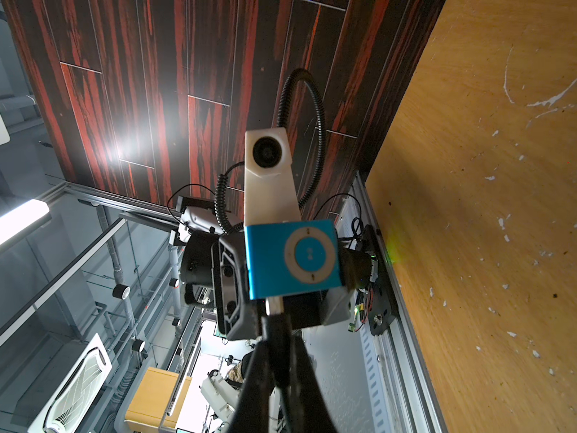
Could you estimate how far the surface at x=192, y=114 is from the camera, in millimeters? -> 635 millimeters
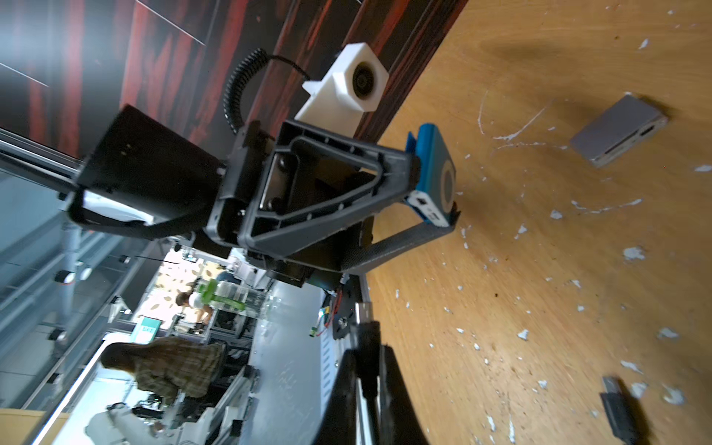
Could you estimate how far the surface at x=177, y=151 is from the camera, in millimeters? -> 146 millimeters
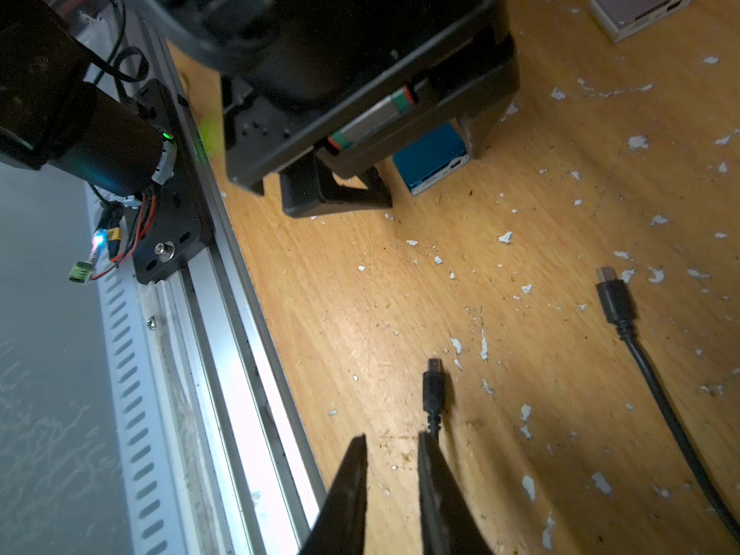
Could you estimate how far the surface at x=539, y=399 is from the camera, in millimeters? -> 146 millimeters
